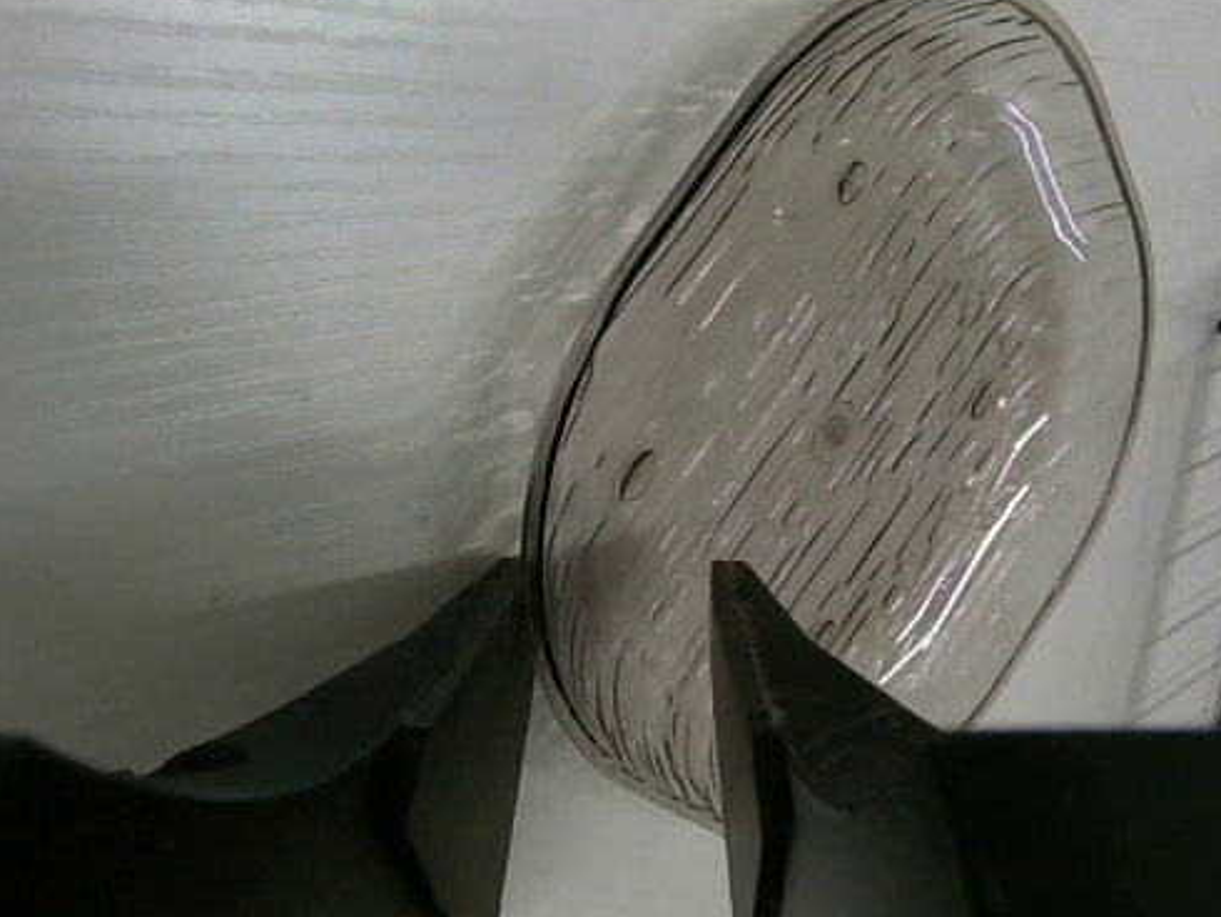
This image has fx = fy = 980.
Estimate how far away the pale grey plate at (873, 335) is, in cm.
18.8
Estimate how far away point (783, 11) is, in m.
0.15
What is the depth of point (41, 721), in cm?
11.6
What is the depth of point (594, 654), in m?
0.17
